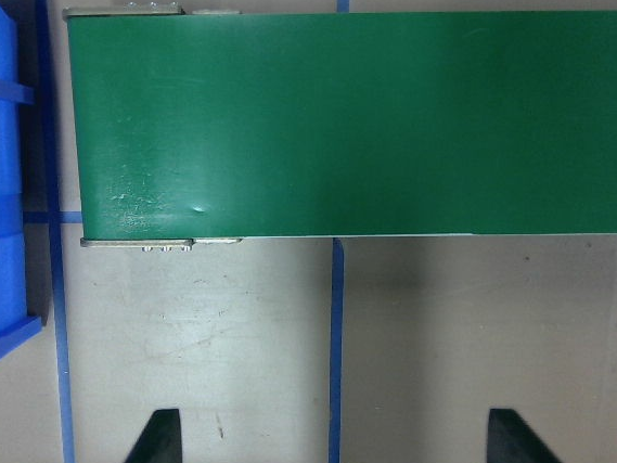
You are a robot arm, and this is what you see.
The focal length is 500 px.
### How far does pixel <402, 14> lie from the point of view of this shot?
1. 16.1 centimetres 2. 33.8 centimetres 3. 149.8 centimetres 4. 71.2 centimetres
2. 33.8 centimetres

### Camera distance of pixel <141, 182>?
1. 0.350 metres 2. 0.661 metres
1. 0.350 metres

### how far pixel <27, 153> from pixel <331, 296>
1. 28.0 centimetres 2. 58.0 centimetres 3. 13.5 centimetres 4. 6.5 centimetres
1. 28.0 centimetres

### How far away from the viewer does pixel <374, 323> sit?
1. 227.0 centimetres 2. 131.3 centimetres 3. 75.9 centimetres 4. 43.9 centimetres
4. 43.9 centimetres

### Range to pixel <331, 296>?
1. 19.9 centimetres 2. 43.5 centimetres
2. 43.5 centimetres

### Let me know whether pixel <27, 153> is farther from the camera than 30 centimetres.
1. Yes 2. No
1. Yes

